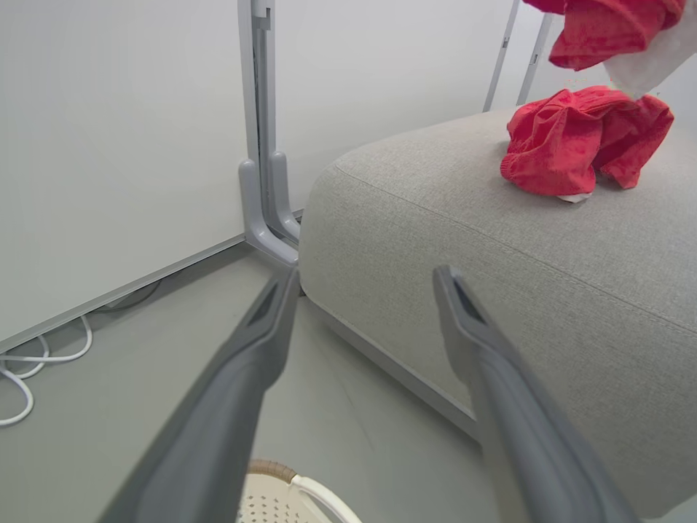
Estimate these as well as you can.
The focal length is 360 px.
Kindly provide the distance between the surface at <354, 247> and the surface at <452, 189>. 14.3 cm
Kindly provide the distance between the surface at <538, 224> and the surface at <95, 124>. 58.4 cm
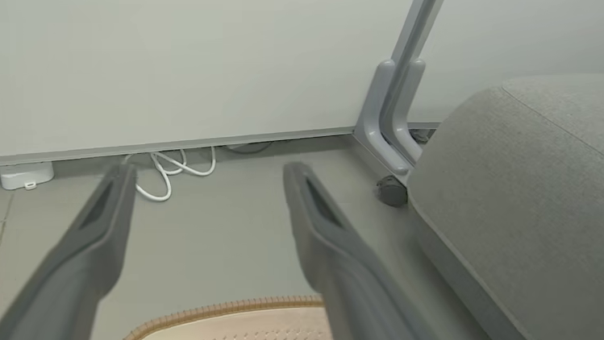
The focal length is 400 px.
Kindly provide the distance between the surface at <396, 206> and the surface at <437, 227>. 22.0 cm
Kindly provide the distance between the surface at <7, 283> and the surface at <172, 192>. 31.5 cm
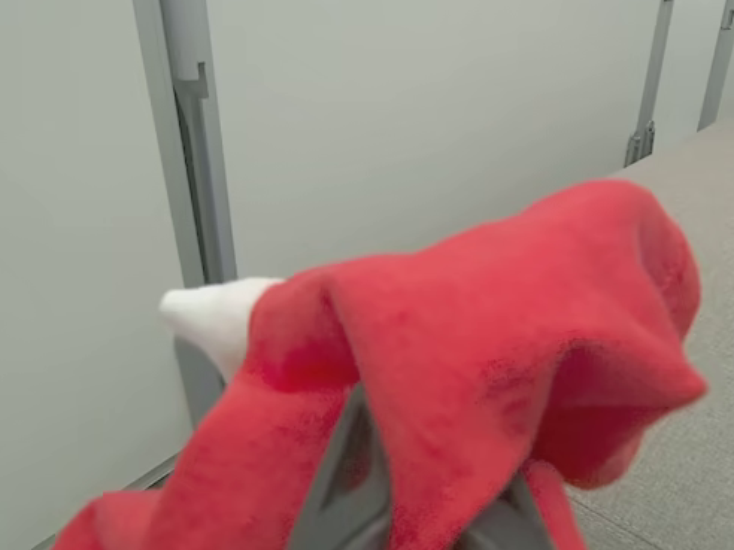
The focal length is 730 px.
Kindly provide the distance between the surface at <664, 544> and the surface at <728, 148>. 71.7 cm
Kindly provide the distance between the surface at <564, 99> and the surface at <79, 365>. 91.3 cm
